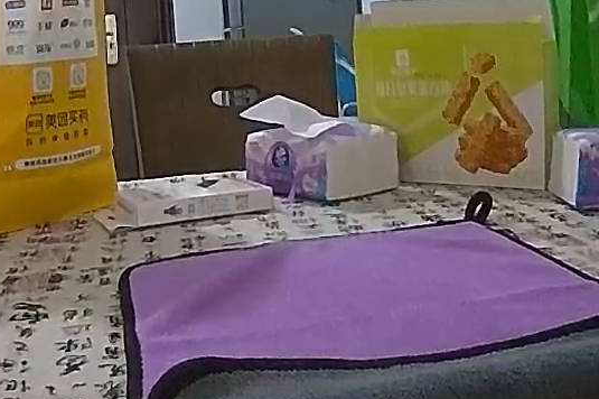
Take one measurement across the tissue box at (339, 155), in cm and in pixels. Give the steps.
Physical size ≈ 15.8 cm
Edge pixels: (246, 141), (397, 164)
Apparent size = √((397 − 246)² + (164 − 141)²) = 153 px
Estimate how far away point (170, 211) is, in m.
0.751
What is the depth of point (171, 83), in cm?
152.6
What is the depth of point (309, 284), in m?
0.527
